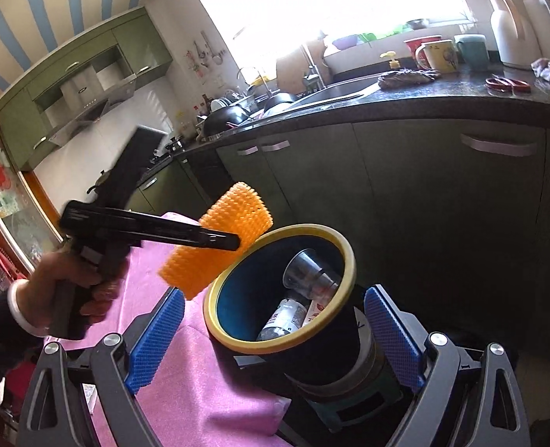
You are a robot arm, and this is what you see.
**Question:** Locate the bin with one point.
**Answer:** (348,257)

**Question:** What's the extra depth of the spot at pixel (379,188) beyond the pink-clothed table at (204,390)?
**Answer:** 33.6 centimetres.

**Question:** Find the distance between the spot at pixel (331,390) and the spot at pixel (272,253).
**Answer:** 31.7 centimetres.

